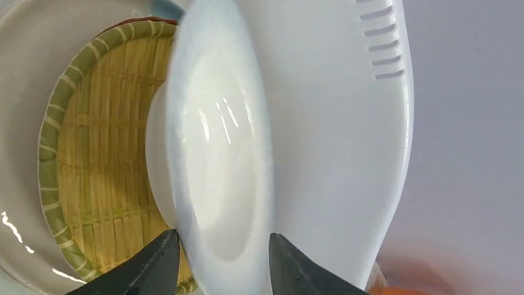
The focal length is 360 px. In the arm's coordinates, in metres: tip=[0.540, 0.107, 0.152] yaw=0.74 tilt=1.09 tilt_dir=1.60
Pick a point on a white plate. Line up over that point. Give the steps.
White plate: at (1, 97)
Spot straight below the gripper: (99, 213)
Gap right in the picture ≈ -0.042 m
Gap up in the picture ≈ 0.063 m
Picture right, in the arm's axes = (cos(yaw), sin(yaw)) = (cos(0.74), sin(0.74)) = (0.738, 0.674)
Picture up, in the arm's axes = (-sin(yaw), cos(yaw)) = (-0.674, 0.738)
Move = gap right · picture right + gap up · picture up = -0.042 · (0.738, 0.674) + 0.063 · (-0.674, 0.738) = (-0.073, 0.018) m
Goal = tip + move = (0.540, 0.107) + (-0.073, 0.018) = (0.467, 0.125) m
Length of the move = √((-0.073)² + 0.018²) = 0.075 m
Lined up already (within 0.02 m)? 0.075 ≥ 0.02, so no
